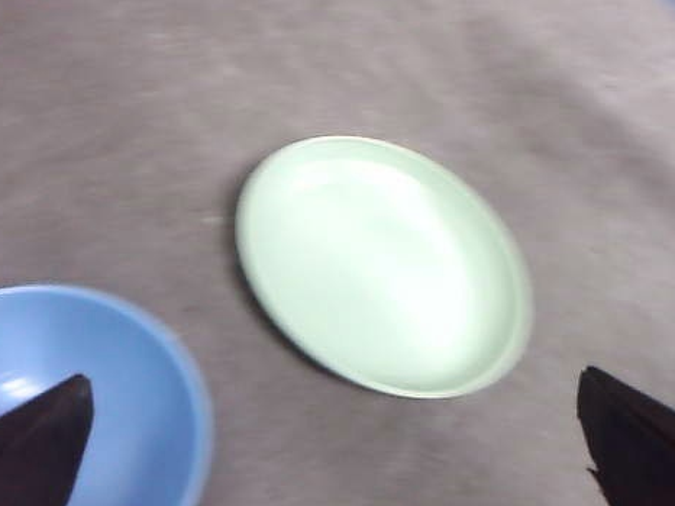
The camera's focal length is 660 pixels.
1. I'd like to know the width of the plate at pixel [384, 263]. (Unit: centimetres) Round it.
21
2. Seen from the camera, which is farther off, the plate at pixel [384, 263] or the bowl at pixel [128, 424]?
plate
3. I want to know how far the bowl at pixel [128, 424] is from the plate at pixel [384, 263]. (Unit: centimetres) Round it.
21
